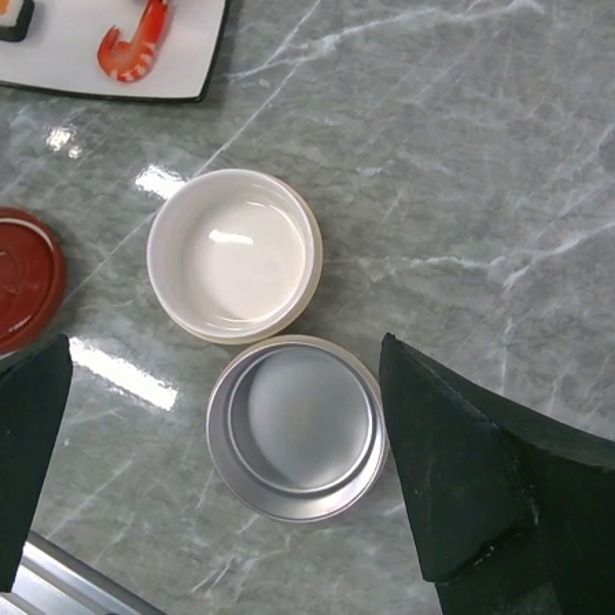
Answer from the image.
(1) width check, the cream bowl at column 235, row 243 vs 3.2 inches: is it wider
Write 1 for yes and 0 for no.
Solution: 1
(2) What's the z-distance of the shrimp from the camera?
Solution: around 16.0 inches
